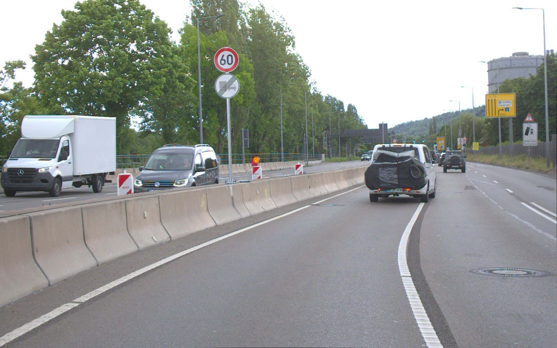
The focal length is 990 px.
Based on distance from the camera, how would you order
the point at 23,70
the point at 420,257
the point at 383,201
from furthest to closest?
the point at 23,70, the point at 383,201, the point at 420,257

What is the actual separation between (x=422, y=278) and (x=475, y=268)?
146 cm

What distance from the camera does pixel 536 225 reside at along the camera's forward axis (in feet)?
72.3

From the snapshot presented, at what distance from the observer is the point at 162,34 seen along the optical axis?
63.9 m

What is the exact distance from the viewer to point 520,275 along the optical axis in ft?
42.7

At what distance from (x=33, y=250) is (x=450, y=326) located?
4.66 m

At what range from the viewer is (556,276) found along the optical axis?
42.7 ft

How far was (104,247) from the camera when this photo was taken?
1347cm

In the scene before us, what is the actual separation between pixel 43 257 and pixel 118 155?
98.8 feet

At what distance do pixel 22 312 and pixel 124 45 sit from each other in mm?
54120

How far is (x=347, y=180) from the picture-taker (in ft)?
138

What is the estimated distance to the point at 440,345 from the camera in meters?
8.18

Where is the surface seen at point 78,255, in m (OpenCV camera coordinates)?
(-2.47, 1.05, 12.37)

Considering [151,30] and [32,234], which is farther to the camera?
[151,30]

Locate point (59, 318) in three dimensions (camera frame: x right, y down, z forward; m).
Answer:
(-1.99, 1.36, 9.13)

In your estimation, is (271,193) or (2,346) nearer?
(2,346)

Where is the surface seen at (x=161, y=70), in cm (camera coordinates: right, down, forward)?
(-766, -659, 6605)

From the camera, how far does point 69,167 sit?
36.5 m

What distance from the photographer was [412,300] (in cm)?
1062

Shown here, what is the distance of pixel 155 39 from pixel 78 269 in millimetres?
52233

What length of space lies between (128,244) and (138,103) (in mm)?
52398

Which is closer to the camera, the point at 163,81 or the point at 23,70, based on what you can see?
the point at 23,70

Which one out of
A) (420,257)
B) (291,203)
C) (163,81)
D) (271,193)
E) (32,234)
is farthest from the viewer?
(163,81)
